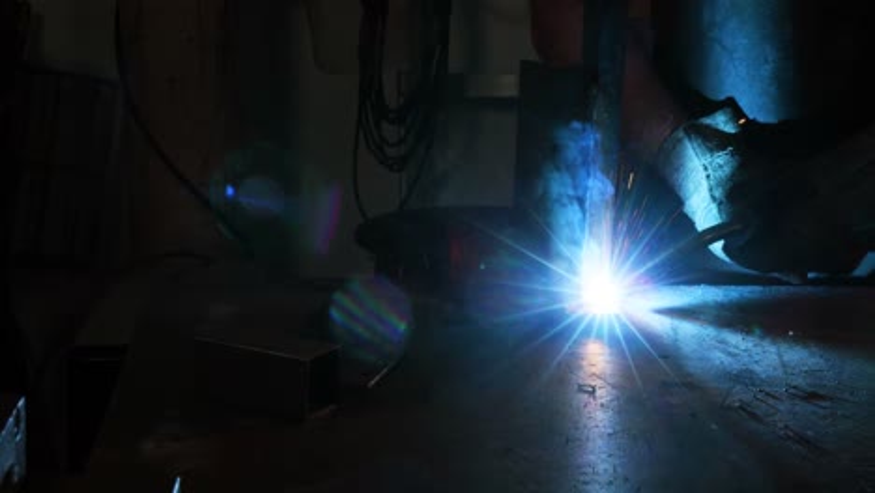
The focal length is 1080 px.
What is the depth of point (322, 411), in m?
0.904
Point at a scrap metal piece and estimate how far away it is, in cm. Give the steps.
Position in the image: (268, 372)
Edges: (195, 359), (337, 383)
Size in pixels = sqrt((337 - 195)^2 + (383 - 359)^2) = 144 px
True size: about 12.0 cm
Distance from the camera = focal length * true size / size in pixels = 1080 * 12.0 / 144 = 90.0 cm
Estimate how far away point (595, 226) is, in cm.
117.3
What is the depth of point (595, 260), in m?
1.203
